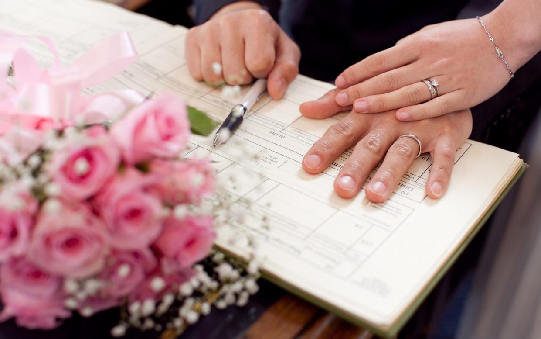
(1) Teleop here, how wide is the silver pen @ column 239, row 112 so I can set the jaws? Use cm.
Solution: 1.2 cm
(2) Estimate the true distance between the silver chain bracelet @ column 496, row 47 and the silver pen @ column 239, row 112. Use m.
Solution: 0.234 m
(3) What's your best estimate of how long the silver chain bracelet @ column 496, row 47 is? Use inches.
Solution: 2.5 in
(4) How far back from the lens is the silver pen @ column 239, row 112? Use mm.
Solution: 660 mm
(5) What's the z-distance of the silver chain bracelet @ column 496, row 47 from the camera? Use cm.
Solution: 66.9 cm
